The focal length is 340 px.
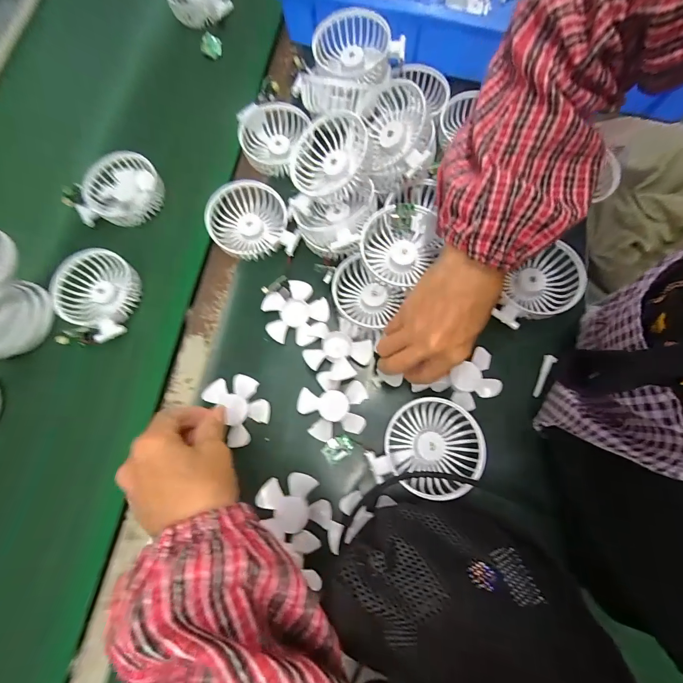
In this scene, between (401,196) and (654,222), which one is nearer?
(401,196)

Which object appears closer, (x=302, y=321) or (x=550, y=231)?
(x=550, y=231)

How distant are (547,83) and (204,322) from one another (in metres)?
0.37

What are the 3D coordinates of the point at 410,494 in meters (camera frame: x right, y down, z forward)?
(0.061, 0.134, 0.303)

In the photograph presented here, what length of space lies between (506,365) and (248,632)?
330 millimetres

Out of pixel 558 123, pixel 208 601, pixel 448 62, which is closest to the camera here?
pixel 208 601

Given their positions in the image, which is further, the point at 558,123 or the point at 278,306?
the point at 278,306

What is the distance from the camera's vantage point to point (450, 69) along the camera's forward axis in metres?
0.44

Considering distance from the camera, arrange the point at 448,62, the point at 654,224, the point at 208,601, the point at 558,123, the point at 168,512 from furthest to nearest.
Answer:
the point at 654,224
the point at 448,62
the point at 558,123
the point at 168,512
the point at 208,601

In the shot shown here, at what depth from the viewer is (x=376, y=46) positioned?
428mm

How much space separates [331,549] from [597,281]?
2.897 feet

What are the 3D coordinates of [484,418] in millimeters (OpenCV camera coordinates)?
(153, 82, 369)

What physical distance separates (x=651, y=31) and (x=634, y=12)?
0.050 ft

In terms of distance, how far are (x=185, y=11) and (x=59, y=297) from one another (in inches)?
17.75

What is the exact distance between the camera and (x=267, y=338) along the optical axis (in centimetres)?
38.4

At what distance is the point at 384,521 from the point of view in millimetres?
274

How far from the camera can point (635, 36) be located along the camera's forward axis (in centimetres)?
20.4

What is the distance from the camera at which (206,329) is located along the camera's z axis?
39.2 centimetres

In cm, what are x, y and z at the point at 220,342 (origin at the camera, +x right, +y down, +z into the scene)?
(-13.5, 0.1, 38.4)

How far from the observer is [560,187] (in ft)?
0.81

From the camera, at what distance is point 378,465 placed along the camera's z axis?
1.062 feet

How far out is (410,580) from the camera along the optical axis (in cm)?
23.0

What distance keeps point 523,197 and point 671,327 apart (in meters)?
0.12
